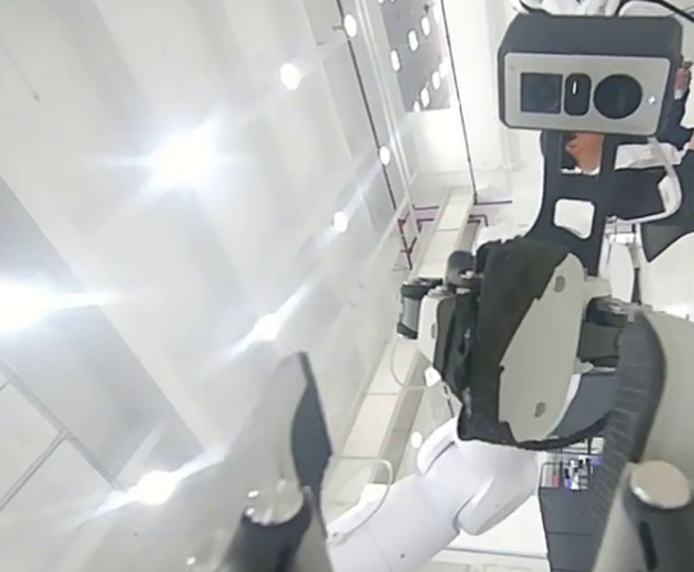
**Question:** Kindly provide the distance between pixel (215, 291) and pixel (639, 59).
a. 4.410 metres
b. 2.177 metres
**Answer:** a

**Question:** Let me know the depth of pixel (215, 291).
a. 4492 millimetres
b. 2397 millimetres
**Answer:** a

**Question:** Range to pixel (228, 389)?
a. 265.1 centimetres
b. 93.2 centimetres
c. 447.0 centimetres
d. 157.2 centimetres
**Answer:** c

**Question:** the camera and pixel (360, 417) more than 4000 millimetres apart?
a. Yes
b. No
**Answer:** a

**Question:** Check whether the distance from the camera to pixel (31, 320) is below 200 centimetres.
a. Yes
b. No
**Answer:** b

